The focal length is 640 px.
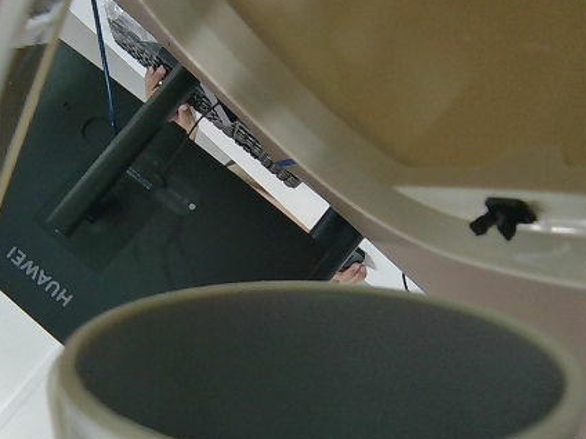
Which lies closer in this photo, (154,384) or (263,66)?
(154,384)

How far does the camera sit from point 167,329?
13.7cm

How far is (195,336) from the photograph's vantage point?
0.460ft

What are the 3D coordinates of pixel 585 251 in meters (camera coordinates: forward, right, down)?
(0.133, 0.059, 0.007)

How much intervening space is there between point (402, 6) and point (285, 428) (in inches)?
4.51

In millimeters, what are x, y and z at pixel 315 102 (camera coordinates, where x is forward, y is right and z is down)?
(188, 6, -34)

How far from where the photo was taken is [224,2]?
175mm

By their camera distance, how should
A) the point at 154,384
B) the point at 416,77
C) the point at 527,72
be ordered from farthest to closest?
1. the point at 416,77
2. the point at 527,72
3. the point at 154,384

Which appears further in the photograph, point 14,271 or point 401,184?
point 14,271

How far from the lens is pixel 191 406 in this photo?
0.140m

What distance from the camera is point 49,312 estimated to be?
0.783 metres

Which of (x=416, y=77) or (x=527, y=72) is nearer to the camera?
(x=527, y=72)

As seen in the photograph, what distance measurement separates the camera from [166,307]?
0.138 meters

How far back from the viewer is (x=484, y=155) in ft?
0.526

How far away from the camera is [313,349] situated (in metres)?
0.147

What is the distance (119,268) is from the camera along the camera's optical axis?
803mm

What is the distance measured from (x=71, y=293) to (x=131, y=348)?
707 millimetres

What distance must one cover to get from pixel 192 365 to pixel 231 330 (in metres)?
0.012

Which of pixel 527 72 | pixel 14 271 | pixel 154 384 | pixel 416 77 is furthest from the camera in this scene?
pixel 14 271

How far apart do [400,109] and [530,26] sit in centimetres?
3.9

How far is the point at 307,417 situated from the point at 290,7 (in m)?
0.110

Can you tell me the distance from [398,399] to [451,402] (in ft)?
0.037

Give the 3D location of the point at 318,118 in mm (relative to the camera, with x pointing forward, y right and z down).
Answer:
(188, 7, -29)
